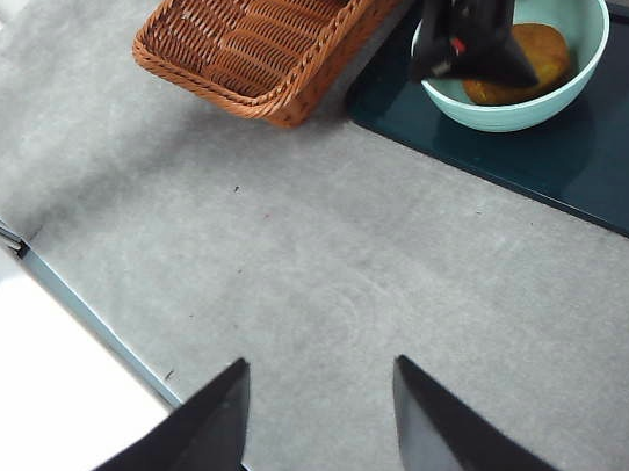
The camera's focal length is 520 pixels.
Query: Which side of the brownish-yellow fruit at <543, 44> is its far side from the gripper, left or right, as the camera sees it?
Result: right
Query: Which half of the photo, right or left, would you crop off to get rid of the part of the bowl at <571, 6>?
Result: right
